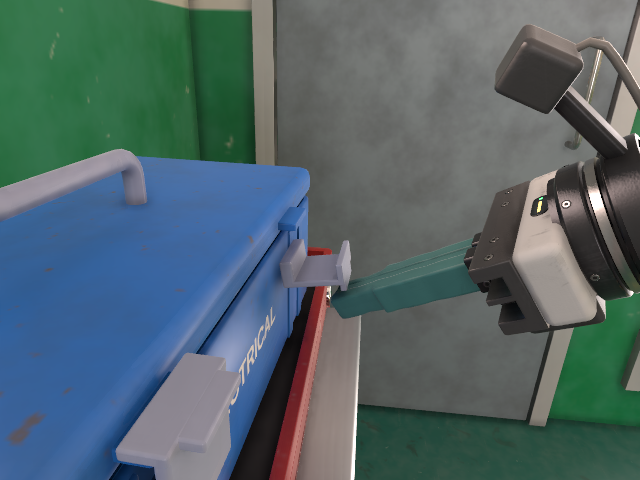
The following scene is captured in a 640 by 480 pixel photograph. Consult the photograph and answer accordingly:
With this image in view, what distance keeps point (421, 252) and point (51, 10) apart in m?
1.051

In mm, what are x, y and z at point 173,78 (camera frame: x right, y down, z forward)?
(-366, -404, 1128)

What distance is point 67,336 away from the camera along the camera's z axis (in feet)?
0.477

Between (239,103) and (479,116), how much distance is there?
656mm

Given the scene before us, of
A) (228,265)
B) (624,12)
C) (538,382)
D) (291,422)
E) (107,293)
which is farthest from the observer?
(538,382)

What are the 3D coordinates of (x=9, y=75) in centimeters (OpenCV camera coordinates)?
(-42.4, -22.4, 61.5)

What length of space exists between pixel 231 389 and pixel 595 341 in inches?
63.64

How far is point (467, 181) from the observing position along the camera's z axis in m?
1.258

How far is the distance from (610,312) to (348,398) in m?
1.388

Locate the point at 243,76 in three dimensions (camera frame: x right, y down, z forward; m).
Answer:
(-0.211, -0.451, 1.243)

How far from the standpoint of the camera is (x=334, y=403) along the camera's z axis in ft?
1.057

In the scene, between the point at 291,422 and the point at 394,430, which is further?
the point at 394,430

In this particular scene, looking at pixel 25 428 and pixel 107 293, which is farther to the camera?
pixel 107 293

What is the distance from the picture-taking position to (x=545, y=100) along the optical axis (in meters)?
0.172

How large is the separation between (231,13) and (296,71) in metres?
0.226

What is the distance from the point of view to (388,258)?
137.4cm

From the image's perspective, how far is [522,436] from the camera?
1.494m

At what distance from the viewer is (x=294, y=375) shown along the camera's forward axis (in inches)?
11.29

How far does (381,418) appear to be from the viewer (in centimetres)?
155.0

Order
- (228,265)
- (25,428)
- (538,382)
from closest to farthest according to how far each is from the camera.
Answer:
(25,428) → (228,265) → (538,382)

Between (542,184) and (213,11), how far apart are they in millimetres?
1184

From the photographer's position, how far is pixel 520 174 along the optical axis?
1236 millimetres
